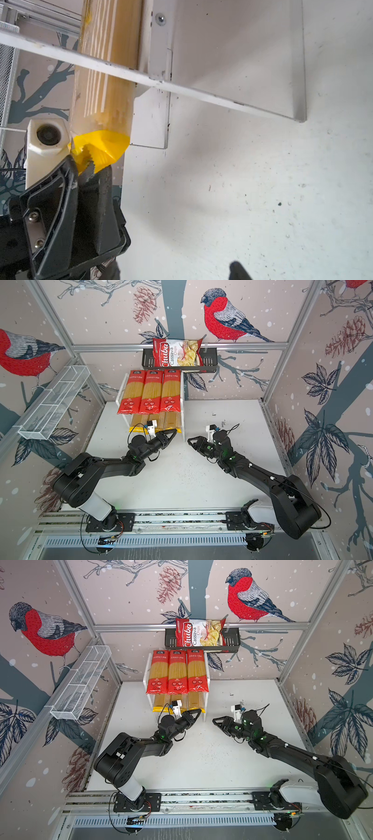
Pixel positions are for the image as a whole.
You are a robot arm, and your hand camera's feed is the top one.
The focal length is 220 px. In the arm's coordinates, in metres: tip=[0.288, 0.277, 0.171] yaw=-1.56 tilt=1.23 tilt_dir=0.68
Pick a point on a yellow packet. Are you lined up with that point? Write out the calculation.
Yellow packet: at (108, 85)
Spot straight below the gripper: (355, 254)
Gap right in the image ≈ -0.035 m
Gap up in the image ≈ 0.098 m
Image right, in the arm's axes = (cos(yaw), sin(yaw)) = (cos(-1.56), sin(-1.56)) = (0.011, -1.000)
Image up, in the arm's axes = (-sin(yaw), cos(yaw)) = (1.000, 0.011)
Move = gap right · image right + gap up · image up = -0.035 · (0.011, -1.000) + 0.098 · (1.000, 0.011) = (0.098, 0.036) m
Target = tip + move = (0.288, 0.277) + (0.098, 0.036) = (0.386, 0.313) m
Length of the move = √(0.098² + 0.036²) = 0.104 m
Lined up (within 0.02 m)? 0.104 ≥ 0.02, so no
